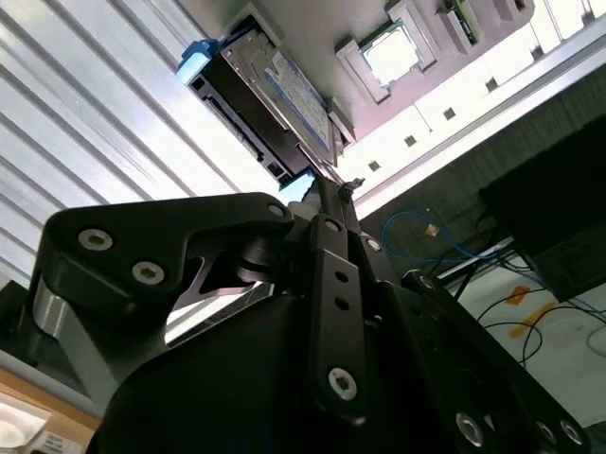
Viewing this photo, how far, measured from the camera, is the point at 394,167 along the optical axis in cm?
35.6

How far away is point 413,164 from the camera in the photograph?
35.3 cm

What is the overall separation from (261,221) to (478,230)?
141.0 cm

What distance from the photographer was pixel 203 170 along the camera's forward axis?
362 millimetres

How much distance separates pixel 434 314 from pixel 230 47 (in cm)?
14.8

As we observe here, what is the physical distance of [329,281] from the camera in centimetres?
9.0

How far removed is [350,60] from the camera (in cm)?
29.0

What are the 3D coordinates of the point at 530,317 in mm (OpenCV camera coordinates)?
(854, 346, 1385)

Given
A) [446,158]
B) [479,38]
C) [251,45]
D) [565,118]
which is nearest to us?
[251,45]

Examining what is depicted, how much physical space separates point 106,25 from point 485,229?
4.419 feet

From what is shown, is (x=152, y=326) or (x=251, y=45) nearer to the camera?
(x=152, y=326)

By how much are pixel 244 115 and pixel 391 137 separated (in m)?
0.20

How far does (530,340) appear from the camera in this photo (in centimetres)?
145.6

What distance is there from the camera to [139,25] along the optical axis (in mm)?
295

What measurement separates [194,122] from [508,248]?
41.58 inches

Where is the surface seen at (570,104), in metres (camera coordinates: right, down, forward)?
(0.799, -0.358, 1.102)

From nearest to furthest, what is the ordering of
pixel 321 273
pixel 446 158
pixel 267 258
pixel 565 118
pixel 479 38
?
pixel 321 273
pixel 267 258
pixel 479 38
pixel 446 158
pixel 565 118

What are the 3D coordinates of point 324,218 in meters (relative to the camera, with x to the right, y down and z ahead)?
(0.007, -0.002, 0.121)

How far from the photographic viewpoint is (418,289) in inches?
4.27

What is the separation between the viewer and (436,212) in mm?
1320

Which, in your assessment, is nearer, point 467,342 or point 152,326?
point 152,326

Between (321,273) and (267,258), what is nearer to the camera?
(321,273)

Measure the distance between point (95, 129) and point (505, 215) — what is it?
1.14 meters
